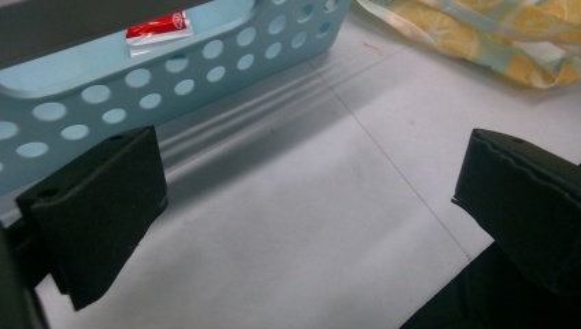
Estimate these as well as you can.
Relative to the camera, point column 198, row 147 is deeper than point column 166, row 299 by 1.0 inches.
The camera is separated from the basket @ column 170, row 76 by 4.5 inches.
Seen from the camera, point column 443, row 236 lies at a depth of 5.4 inches.
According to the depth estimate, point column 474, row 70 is 7.1 inches from the camera.
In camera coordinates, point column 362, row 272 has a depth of 5.0 inches.
